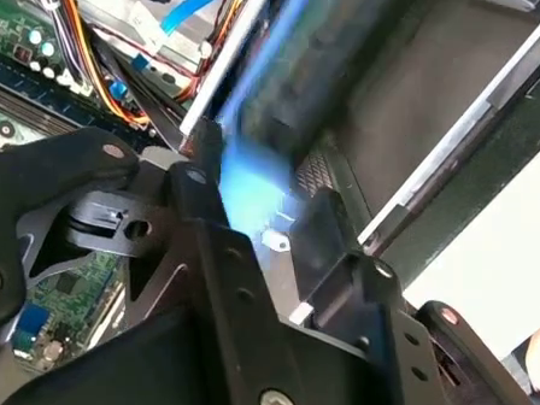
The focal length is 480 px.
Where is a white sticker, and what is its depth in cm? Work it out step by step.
Pixel: (144, 22)
Edge pixels: (133, 5), (159, 47)
Size in the image = sqrt((159 - 133)^2 + (47 - 5)^2) = 49 px
True size: about 2.6 cm
Distance from the camera = focal length * true size / size in the image = 480 * 2.6 / 49 = 25.5 cm
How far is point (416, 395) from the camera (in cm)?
8.0
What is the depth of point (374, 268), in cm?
12.2
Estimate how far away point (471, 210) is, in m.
0.167
